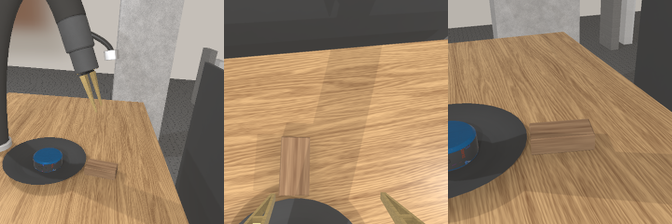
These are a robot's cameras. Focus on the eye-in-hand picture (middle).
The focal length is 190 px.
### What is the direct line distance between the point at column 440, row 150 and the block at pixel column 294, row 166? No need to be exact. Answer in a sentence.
That's roughly 291 millimeters.

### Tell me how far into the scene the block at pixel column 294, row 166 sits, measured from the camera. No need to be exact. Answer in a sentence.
It's 289 millimeters away.

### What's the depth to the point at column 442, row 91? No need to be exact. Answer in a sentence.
The depth is 437 millimeters.

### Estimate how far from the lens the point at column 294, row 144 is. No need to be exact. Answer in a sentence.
The point at column 294, row 144 sits about 298 millimeters away.

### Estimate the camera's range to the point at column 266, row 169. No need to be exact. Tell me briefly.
Somewhere near 300 millimeters.

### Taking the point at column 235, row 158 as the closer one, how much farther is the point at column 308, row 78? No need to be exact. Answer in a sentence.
My estimate is 73 millimeters.

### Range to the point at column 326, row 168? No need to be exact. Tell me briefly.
Somewhere near 328 millimeters.

